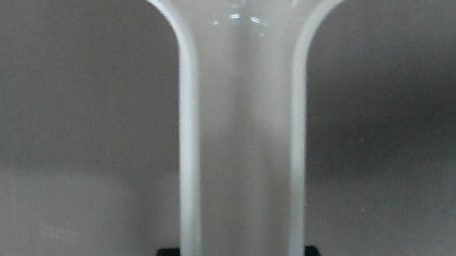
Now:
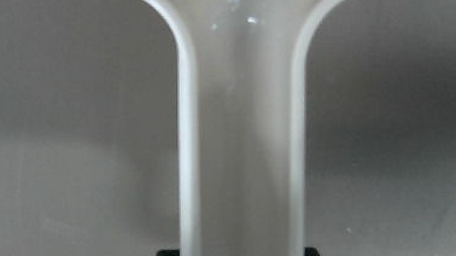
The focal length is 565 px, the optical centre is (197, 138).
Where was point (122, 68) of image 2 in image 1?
[108, 59]
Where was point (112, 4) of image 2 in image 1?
out of view
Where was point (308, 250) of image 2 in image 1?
on the gripper
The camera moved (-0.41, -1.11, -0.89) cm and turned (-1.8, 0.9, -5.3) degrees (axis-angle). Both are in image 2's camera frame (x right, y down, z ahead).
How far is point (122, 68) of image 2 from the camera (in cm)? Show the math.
Match in image 1: (108, 59)
Lens distortion: small
Corrected for the turn = (108, 59) rotated by (1.8, -0.9, 5.3) degrees = (107, 32)
Parallax in y = 32 − 68 = -36 px
Pixels from centre = 32 − 138 = -106 px
Depth = (focal length × move down − pixels from centre × move ahead) ÷ parallax = (565 × (-1.11) − (-106) × (-0.89)) ÷ (-36) = (-627.15 − 94.34) ÷ (-36) = -721.49 ÷ (-36) = 20.0 cm
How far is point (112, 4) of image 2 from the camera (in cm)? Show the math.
Match in image 1: out of view, so can't triangulate
Depth by eye ≈ 20.1 cm
